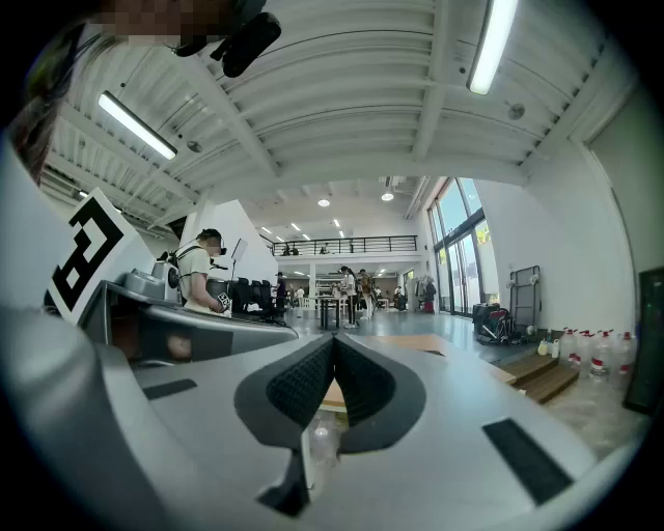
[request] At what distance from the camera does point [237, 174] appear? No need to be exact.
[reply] 211 cm
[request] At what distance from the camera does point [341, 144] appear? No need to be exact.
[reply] 169 cm
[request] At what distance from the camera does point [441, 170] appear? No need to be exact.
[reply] 164 cm
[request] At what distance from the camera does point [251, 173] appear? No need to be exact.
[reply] 210 cm
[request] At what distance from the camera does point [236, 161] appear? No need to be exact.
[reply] 183 cm
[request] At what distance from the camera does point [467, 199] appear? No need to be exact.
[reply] 342 cm
